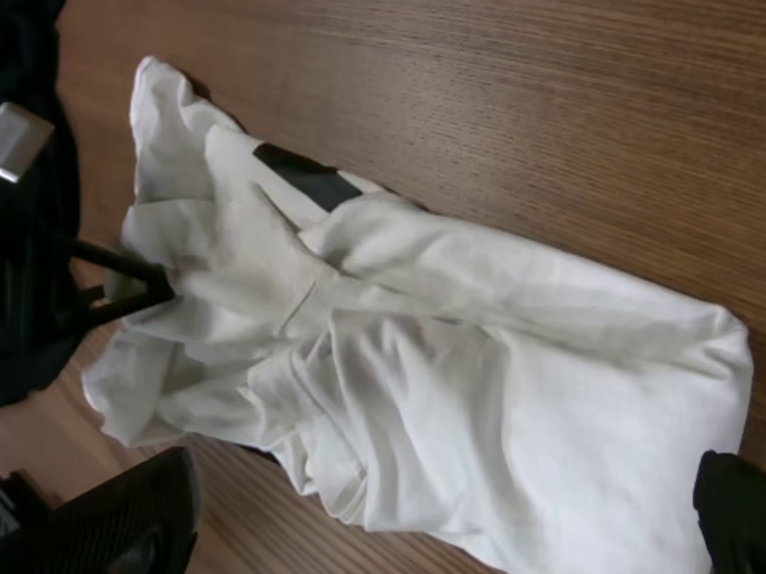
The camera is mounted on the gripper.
How far am I from the white garment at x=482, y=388, measured at the fingertips, in centimeters? 13.7
